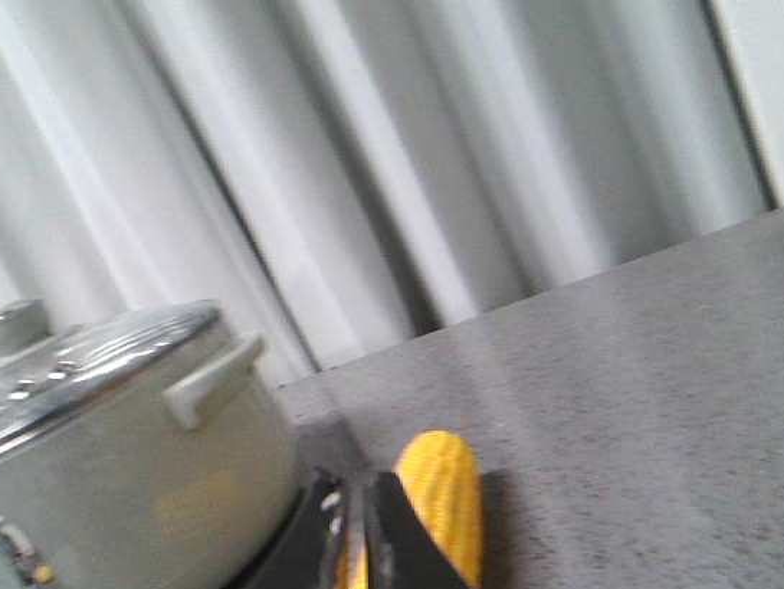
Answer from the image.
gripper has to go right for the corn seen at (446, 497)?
yes
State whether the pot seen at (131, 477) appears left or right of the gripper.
left
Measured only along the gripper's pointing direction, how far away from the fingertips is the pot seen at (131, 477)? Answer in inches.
approx. 8.2in
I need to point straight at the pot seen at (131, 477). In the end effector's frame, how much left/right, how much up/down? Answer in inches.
4.2in left and 4.8in down
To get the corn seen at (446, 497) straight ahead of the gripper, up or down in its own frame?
down
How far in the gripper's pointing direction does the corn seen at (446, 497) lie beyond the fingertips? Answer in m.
approx. 0.169m
